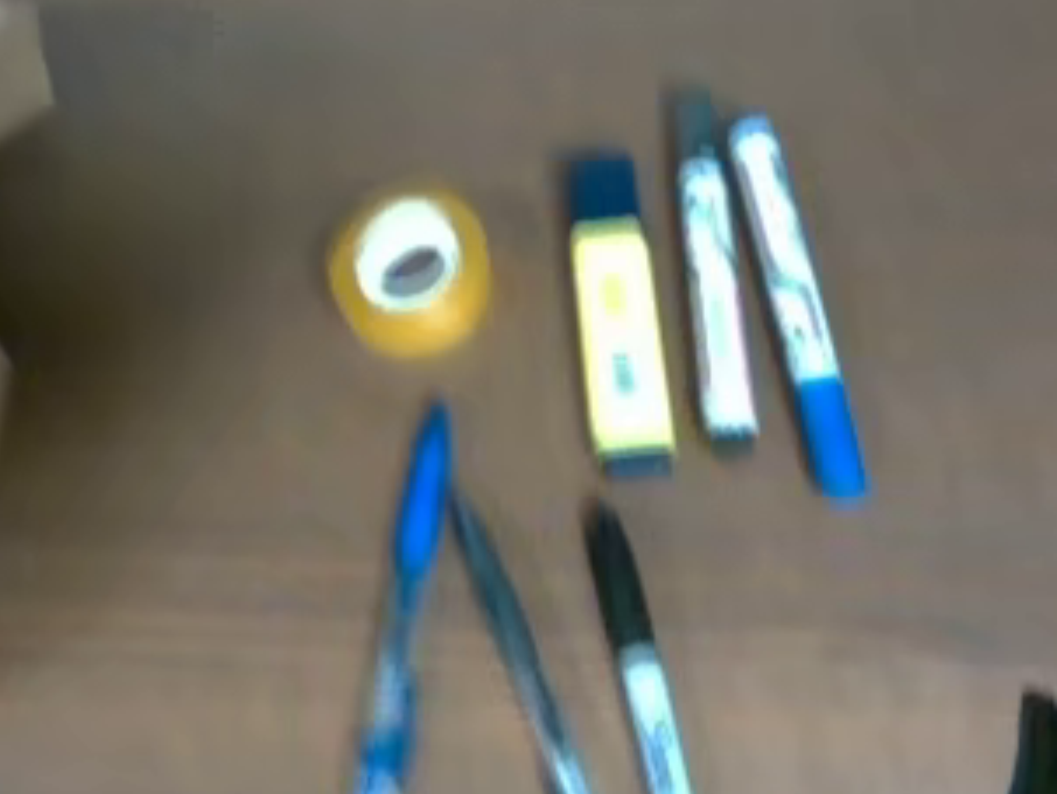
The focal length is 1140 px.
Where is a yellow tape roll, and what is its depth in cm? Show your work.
Location: (411, 278)
Edges: (393, 193), (426, 354)
Size in pixels = sqrt((426 - 393)^2 + (354 - 193)^2) = 164 px
Actual size ≈ 5.9 cm
Distance from the camera = focal length * actual size / size in pixels = 1140 * 5.9 / 164 = 41.0 cm
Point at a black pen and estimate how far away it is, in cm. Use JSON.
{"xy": [614, 571], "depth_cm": 35.5}
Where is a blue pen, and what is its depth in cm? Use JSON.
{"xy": [383, 774], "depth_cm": 34.2}
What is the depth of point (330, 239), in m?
0.42
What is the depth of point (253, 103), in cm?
44.9
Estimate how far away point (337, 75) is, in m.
0.45
